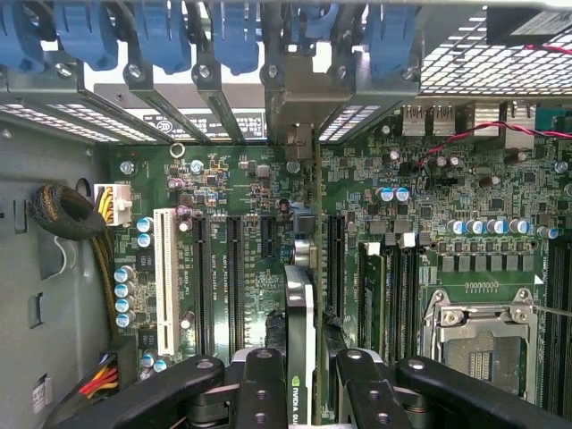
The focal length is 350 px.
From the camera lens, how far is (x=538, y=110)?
0.210 meters

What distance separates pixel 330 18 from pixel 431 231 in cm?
16.7

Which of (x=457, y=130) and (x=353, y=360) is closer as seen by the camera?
(x=353, y=360)

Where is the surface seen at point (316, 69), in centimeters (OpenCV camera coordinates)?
(1.0, -4.7, 11.0)

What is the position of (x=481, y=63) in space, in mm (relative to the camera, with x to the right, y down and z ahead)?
(79, -63, 141)

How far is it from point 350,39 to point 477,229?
0.162 meters

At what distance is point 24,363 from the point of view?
0.152 meters

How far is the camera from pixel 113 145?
21.5 centimetres

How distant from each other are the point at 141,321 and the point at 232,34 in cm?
18.8

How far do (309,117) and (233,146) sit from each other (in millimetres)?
86

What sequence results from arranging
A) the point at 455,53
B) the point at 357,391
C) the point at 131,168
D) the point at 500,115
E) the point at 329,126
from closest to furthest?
1. the point at 357,391
2. the point at 455,53
3. the point at 329,126
4. the point at 500,115
5. the point at 131,168

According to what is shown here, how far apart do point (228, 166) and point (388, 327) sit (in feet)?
0.476

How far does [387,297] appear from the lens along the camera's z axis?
8.85 inches

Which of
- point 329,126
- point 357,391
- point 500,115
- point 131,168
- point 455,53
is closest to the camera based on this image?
point 357,391

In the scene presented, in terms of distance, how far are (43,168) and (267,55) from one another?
128mm

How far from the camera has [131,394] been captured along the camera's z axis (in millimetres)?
85

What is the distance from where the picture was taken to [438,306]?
0.227m

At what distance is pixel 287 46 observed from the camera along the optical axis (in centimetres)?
10.6

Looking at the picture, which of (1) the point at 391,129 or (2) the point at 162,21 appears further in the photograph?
(1) the point at 391,129

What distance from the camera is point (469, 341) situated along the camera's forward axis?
0.229m

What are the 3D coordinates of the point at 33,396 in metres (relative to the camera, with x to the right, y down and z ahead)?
(-0.114, 0.081, 0.158)

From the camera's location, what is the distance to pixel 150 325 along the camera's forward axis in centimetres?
22.2

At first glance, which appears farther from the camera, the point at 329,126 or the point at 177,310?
the point at 177,310
